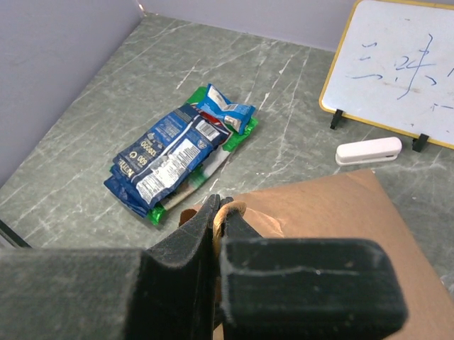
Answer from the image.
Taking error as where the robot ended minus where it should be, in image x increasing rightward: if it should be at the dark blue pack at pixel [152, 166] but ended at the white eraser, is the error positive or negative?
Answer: positive
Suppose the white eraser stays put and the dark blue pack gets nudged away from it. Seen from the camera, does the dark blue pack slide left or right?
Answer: left
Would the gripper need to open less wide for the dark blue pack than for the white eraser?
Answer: no
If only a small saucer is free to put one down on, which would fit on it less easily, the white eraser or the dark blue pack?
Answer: the dark blue pack
